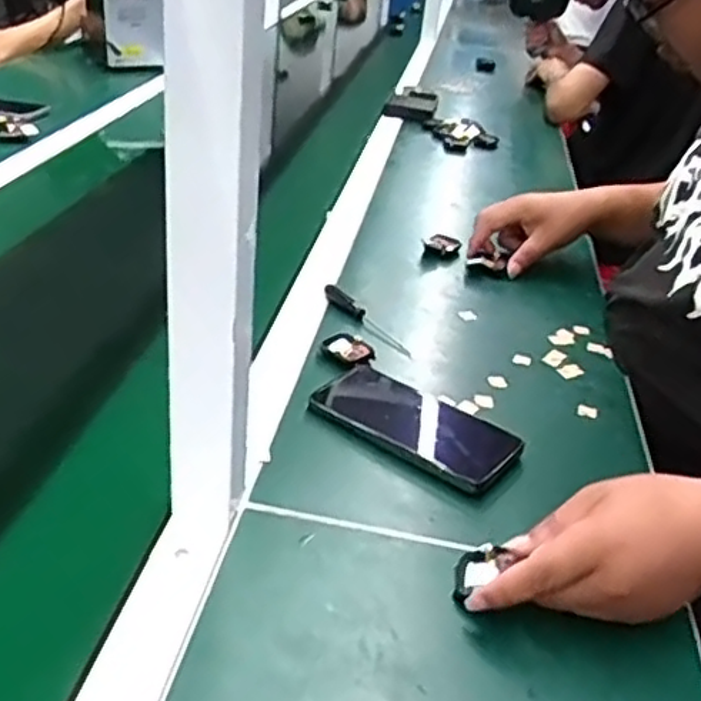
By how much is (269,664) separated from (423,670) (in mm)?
87

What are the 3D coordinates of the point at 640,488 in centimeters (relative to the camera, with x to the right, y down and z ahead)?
(17.1, 8.2, 47.9)

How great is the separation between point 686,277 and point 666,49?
48.0 cm

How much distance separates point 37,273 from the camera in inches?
47.82

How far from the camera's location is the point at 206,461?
50.6 centimetres

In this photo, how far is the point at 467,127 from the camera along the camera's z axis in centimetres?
140.5

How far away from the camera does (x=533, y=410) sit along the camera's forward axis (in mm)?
712

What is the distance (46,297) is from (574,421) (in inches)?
33.72

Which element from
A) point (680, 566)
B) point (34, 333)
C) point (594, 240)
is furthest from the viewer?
point (34, 333)

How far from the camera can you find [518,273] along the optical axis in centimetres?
94.4

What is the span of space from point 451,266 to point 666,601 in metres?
0.534

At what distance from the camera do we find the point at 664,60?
1.069 metres

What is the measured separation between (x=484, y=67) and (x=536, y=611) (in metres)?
1.795

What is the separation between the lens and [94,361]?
49.92 inches

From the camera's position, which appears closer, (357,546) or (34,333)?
(357,546)

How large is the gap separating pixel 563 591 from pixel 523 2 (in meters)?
0.455

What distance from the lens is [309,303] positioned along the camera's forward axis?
854mm

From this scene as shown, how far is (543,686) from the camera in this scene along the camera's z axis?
18.04 inches

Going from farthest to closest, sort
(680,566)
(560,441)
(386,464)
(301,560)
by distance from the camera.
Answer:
1. (560,441)
2. (386,464)
3. (301,560)
4. (680,566)

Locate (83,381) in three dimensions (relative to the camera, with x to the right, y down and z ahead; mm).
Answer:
(-420, 49, 1277)

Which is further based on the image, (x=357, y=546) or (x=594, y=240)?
(x=594, y=240)

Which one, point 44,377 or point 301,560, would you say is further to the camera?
point 44,377

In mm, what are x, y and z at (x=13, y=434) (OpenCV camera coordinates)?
(-528, 132, 1272)
